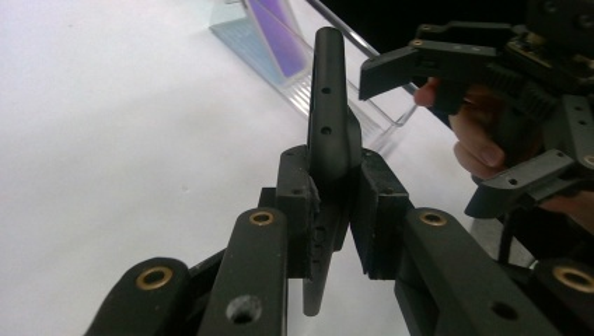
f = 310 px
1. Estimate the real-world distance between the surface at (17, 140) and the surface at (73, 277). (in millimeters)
~110 mm
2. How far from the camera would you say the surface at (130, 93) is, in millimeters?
~276 mm
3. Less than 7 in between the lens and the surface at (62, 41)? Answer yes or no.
no
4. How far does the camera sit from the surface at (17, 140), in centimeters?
~21.4 cm
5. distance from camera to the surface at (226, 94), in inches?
~12.8 in
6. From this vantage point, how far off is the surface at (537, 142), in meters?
~0.203 m
